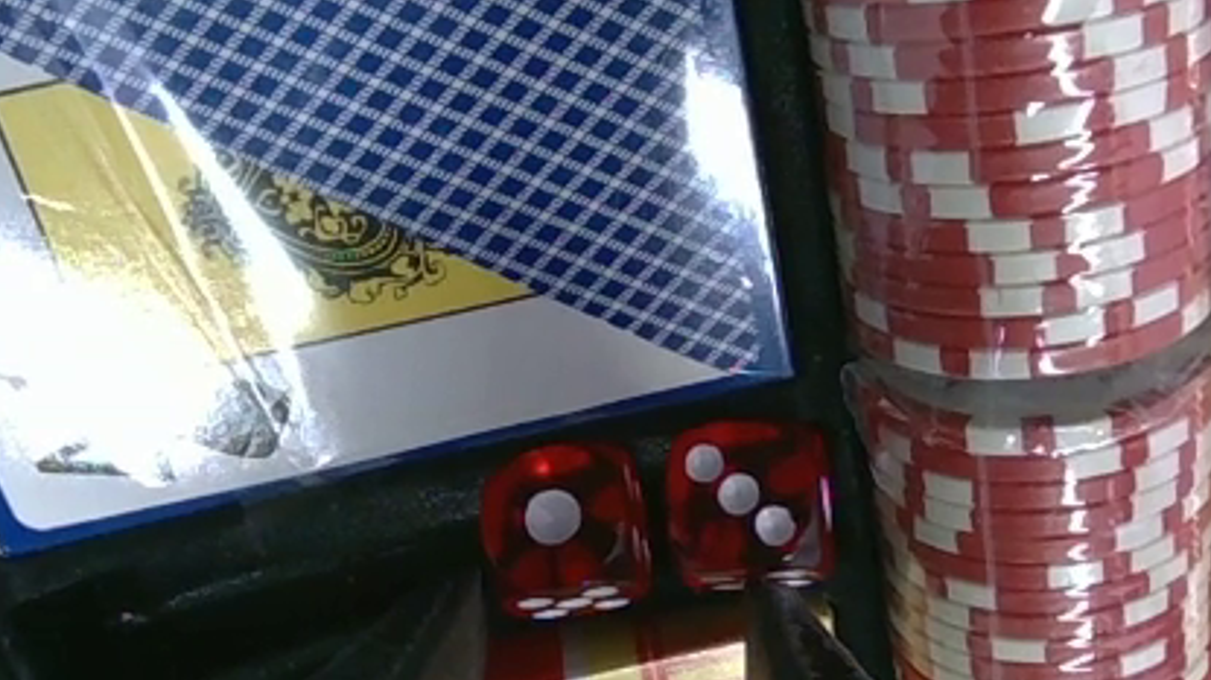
I'd like to know the width of the red die at <561, 520>.
Answer:
Around 18 millimeters across.
